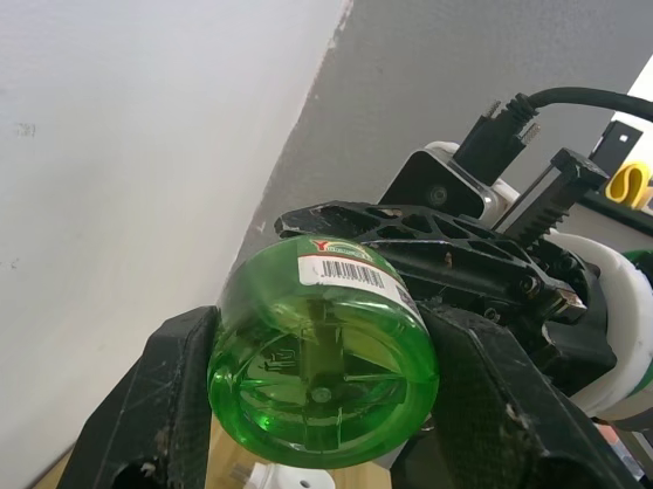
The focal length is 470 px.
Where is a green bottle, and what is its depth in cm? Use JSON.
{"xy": [323, 377], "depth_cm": 8.6}
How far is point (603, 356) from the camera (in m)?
0.128
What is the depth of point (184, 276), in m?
0.453
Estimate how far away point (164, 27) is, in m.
0.238
